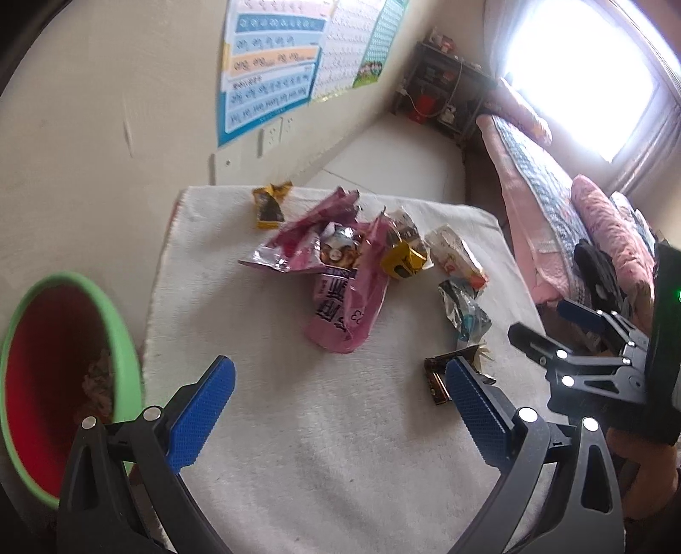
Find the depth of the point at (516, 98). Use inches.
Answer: I'd say 48.1 in.
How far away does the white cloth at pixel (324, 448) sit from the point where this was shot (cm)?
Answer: That's 19.0 cm.
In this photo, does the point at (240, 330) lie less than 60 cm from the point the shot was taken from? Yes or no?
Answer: Yes
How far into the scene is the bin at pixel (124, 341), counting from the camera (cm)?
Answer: About 16.3 cm.
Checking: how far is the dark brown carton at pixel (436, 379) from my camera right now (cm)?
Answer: It's about 23.3 cm away.
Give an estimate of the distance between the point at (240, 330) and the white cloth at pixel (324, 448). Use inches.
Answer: Estimated: 5.0 in.
